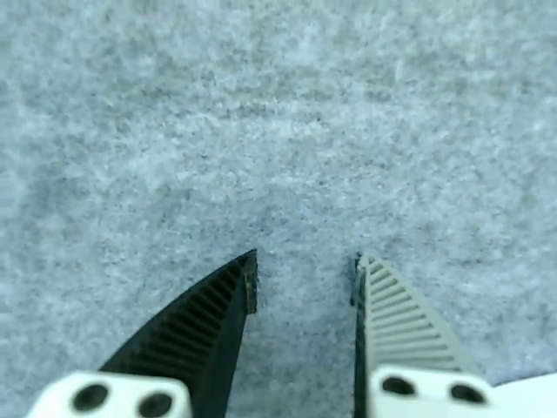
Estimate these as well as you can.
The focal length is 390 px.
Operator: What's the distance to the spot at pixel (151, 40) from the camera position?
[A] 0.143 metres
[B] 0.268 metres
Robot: [A] 0.143 metres
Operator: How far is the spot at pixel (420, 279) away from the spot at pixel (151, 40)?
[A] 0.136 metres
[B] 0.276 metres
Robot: [A] 0.136 metres
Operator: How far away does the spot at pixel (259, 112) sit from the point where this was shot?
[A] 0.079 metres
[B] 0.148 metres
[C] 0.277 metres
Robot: [B] 0.148 metres
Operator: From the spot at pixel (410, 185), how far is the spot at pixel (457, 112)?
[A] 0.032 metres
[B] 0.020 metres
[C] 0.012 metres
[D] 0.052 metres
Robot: [A] 0.032 metres
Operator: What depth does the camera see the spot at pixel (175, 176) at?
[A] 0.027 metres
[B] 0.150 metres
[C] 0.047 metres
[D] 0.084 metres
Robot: [B] 0.150 metres
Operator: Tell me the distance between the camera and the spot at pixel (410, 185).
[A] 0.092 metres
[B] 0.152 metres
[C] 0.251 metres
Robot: [B] 0.152 metres
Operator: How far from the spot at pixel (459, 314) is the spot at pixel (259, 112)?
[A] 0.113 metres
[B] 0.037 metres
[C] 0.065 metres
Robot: [A] 0.113 metres
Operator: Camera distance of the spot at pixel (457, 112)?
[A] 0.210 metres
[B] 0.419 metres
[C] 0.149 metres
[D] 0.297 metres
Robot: [C] 0.149 metres
